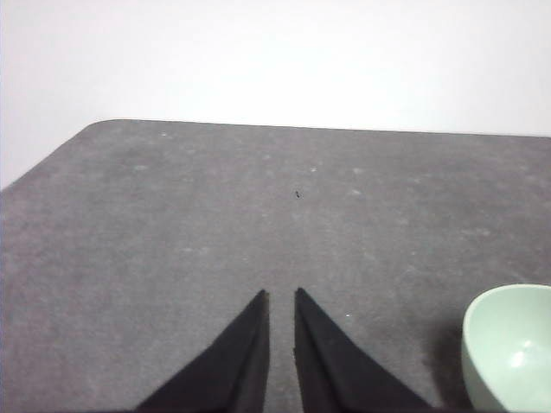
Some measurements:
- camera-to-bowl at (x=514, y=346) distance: 10.4 inches.
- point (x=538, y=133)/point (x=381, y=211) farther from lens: Point (x=538, y=133).
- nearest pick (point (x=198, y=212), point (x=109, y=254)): Point (x=109, y=254).
